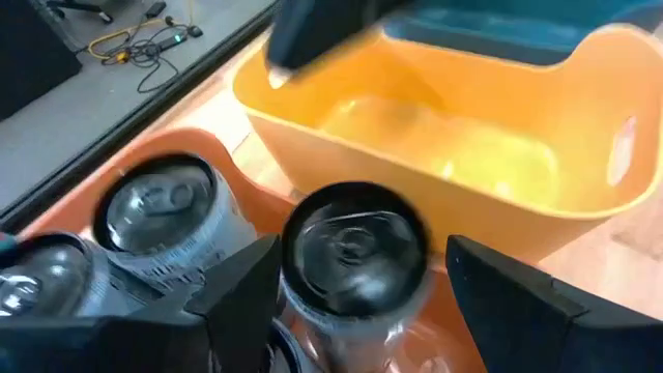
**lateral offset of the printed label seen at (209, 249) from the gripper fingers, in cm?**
Something like 6.3 cm left.

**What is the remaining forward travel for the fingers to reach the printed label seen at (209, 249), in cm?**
2.8 cm.

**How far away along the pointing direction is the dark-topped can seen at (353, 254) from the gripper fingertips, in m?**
Around 0.006 m forward.

